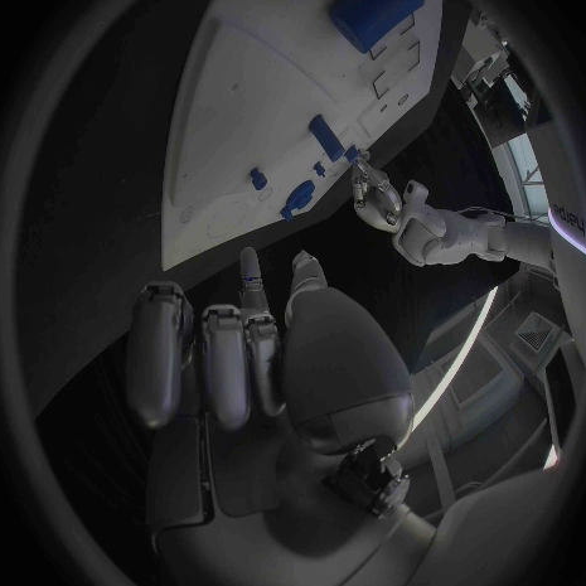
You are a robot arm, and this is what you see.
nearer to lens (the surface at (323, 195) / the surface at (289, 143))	The surface at (289, 143).
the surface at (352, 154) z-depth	242 mm.
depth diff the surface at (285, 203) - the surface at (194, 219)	140 mm.
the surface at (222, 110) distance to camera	70 mm.
